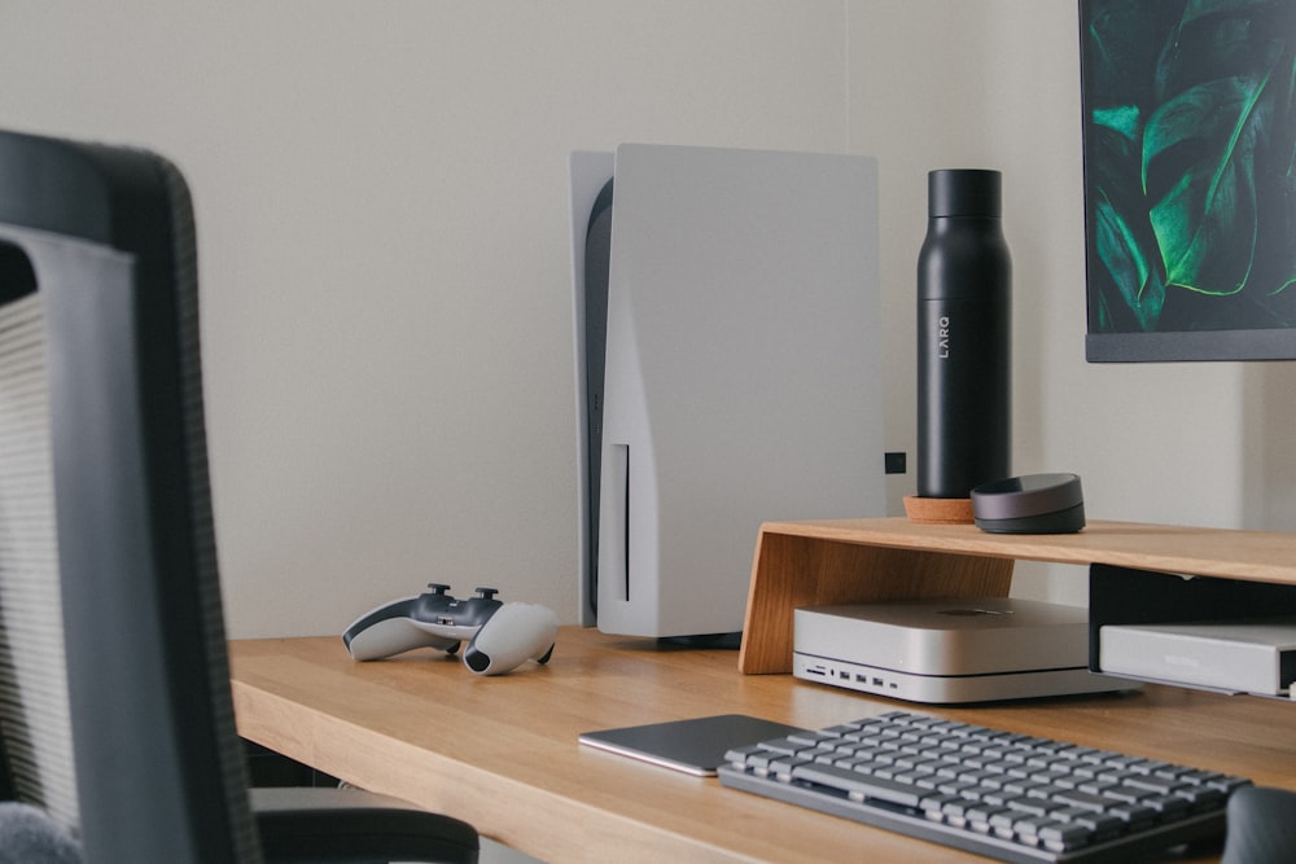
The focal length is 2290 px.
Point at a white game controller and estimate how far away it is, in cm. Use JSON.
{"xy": [456, 626], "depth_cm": 175.6}
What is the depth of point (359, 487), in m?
1.98
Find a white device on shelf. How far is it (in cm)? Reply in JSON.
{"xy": [719, 373], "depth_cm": 186.1}
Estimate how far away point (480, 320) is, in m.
2.04
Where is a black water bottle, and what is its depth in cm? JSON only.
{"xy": [962, 336], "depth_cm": 176.3}
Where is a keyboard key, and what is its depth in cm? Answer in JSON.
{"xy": [859, 784], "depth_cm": 128.1}
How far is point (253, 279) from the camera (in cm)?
193.9
